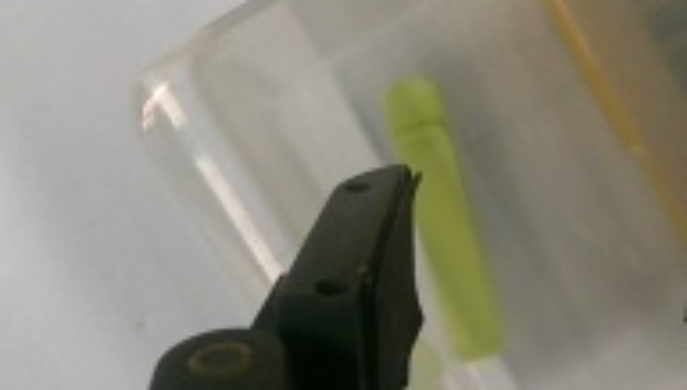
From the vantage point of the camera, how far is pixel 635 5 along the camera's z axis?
176mm

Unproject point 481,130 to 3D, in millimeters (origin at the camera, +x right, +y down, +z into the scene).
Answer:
(38, -18, 209)

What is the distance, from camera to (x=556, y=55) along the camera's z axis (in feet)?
0.674

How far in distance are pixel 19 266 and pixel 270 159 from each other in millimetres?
70

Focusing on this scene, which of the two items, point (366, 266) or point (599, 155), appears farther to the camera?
point (599, 155)

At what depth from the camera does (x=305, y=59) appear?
0.690 feet

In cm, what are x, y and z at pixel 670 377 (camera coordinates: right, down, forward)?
(9.4, 5.3, 21.0)

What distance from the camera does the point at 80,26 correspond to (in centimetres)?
21.4

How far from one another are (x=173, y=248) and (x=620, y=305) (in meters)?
0.123

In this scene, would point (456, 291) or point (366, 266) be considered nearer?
point (366, 266)

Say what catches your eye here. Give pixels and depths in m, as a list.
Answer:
- small green stick (441,212): 0.207 m

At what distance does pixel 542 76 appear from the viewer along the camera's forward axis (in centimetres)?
20.6

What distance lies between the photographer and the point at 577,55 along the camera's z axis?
0.668ft

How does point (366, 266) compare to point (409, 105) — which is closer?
point (366, 266)

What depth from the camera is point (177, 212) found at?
0.217 m

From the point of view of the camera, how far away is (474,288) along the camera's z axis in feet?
0.677

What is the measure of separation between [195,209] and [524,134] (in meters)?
0.090

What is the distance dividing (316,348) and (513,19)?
15.0 centimetres
